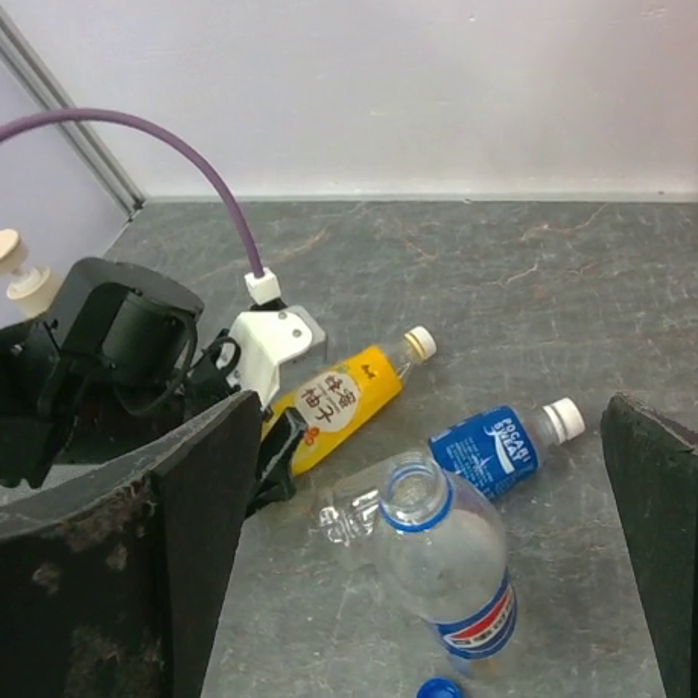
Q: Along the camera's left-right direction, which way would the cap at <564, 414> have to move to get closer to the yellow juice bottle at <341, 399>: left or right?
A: left
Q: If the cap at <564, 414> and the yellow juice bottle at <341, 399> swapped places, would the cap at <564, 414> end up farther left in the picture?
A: yes
